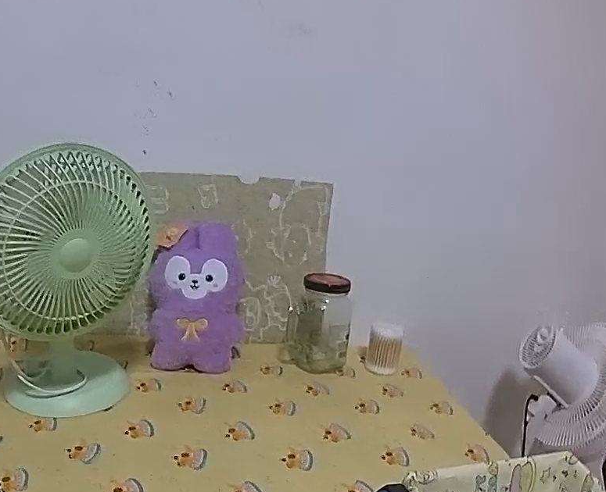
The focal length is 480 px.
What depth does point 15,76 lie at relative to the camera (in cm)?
62.7

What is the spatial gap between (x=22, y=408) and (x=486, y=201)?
0.85m

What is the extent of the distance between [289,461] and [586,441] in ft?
2.00

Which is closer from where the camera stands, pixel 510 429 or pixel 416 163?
pixel 416 163

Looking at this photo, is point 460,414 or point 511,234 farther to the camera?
point 511,234

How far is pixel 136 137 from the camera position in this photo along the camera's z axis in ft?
2.30

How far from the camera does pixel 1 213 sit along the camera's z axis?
39.5cm

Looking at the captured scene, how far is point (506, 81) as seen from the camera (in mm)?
855

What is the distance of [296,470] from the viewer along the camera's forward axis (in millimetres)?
469

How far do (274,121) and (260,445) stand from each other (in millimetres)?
490

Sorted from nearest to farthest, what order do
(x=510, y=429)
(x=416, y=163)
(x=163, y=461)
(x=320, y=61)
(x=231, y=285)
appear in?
(x=163, y=461) → (x=231, y=285) → (x=320, y=61) → (x=416, y=163) → (x=510, y=429)

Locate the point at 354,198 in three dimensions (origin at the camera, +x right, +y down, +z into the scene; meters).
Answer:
(0.089, -0.081, 0.815)

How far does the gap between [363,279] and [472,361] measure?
0.32 metres

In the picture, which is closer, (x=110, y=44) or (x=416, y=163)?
(x=110, y=44)

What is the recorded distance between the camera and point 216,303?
0.68 meters

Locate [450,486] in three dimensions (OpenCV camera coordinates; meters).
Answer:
(0.125, 0.178, 0.334)

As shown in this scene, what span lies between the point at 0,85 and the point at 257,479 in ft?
2.23

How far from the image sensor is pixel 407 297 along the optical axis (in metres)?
0.88

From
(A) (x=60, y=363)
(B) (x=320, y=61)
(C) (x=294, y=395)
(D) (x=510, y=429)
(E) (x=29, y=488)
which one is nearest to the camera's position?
(E) (x=29, y=488)

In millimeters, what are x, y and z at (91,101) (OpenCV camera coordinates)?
(-306, -235, 671)

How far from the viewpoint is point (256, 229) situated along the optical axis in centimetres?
78.0

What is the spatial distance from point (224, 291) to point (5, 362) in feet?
1.16

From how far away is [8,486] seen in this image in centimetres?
35.4
